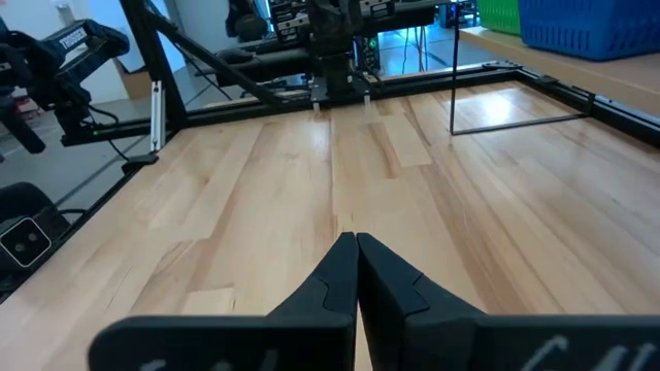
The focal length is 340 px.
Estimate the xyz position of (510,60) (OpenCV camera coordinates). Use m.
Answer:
(0.172, -0.121, 0.314)

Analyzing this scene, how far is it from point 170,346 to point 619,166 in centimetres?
49.2

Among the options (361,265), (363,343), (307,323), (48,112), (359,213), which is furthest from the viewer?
(48,112)

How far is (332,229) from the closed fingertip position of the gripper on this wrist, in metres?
0.247

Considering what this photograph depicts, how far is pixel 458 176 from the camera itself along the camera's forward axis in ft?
1.338

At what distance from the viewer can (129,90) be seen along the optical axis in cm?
341.4

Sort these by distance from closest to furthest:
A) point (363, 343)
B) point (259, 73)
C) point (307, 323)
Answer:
point (307, 323)
point (363, 343)
point (259, 73)

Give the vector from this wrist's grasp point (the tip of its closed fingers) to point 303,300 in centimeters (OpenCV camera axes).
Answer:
(-1.5, 0.3, -4.6)

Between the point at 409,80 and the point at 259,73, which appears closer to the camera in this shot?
the point at 409,80

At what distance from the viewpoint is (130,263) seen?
353mm

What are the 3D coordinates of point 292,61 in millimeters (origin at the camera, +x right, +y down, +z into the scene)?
(-104, -368, 971)

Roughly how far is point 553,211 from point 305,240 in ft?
0.815

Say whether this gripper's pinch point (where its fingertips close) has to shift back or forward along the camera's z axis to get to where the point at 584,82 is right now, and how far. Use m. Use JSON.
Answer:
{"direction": "forward", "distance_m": 0.114}

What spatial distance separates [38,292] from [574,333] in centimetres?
44.5

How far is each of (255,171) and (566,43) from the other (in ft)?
1.276

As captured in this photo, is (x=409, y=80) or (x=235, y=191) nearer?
(x=235, y=191)

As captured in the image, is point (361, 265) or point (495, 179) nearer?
point (361, 265)

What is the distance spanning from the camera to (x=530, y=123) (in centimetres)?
50.8

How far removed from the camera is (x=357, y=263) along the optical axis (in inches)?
3.24

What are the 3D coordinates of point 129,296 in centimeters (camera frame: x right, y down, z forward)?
(-18.6, 10.1, 31.1)

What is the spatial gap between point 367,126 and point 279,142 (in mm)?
156

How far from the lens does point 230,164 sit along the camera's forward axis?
0.537m

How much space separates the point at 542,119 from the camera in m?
0.512

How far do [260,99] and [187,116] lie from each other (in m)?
0.168

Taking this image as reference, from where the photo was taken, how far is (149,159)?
0.589m

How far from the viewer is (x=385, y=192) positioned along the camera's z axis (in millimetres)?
402

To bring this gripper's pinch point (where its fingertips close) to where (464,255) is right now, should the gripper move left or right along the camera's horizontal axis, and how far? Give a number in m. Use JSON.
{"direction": "right", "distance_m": 0.111}
